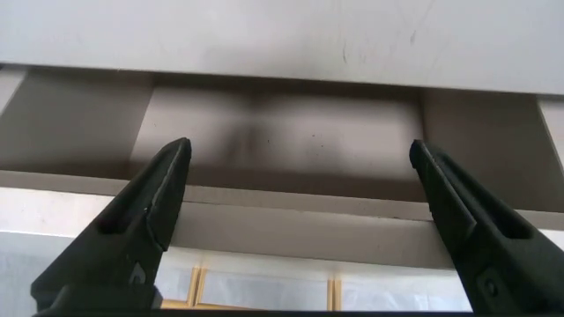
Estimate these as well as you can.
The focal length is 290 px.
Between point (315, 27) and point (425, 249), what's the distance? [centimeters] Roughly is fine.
About 10 centimeters.
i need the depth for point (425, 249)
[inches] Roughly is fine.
About 4 inches.
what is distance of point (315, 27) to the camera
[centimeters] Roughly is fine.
About 12 centimeters.
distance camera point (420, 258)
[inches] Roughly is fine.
About 4 inches.
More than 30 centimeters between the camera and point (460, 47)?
No.
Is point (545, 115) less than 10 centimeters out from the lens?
No.
